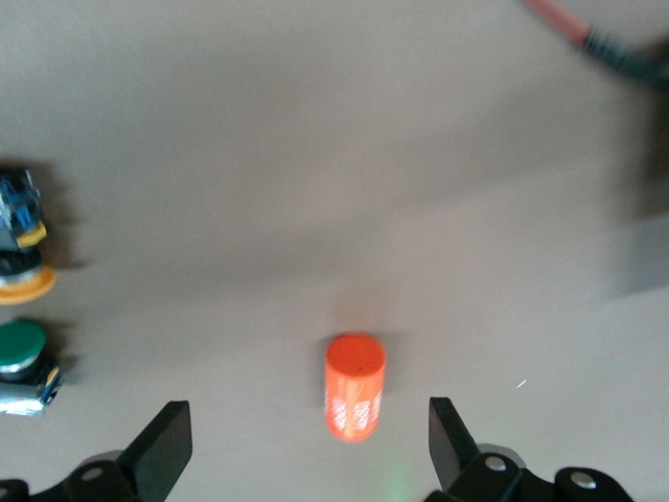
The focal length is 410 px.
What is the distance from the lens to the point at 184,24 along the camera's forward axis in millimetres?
195

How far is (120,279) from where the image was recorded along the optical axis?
28.3 cm

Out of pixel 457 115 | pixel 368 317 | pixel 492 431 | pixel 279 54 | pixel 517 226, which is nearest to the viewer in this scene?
pixel 279 54

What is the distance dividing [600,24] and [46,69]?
0.922ft

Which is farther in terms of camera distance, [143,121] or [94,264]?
[94,264]

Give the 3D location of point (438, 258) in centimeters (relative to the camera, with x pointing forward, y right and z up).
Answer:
(28.3, 7.0, -0.2)

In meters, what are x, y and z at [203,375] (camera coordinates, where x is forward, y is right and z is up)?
(0.345, -0.115, -0.103)

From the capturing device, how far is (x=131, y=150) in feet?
0.754

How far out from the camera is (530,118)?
0.229 m

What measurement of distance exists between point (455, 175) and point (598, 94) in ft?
0.284

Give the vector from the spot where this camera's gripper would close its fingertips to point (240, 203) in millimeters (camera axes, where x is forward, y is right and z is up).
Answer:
(88, -50, 95)

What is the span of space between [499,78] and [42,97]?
243mm

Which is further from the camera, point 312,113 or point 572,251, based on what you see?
point 572,251

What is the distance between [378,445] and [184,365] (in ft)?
0.713

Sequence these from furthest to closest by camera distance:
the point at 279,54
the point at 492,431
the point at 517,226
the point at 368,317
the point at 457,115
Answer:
the point at 492,431 > the point at 368,317 > the point at 517,226 > the point at 457,115 > the point at 279,54

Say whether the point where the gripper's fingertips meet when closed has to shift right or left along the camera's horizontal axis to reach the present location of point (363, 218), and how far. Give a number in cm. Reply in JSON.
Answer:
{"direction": "right", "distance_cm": 2.7}

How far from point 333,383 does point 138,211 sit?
18.0 cm

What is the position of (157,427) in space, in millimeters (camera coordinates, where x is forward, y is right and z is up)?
(128, -57, -54)

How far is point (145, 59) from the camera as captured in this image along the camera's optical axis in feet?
0.666

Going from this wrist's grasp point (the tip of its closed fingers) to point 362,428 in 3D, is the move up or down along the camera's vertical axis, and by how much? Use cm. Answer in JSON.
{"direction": "down", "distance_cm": 7.5}

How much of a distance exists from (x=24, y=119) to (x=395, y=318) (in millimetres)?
266

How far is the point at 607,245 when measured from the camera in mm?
282

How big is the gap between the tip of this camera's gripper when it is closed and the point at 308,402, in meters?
0.221

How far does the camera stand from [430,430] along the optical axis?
0.149 metres

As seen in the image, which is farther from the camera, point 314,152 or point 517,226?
point 517,226

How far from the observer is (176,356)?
330 mm

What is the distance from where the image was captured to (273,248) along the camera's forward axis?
0.273 meters
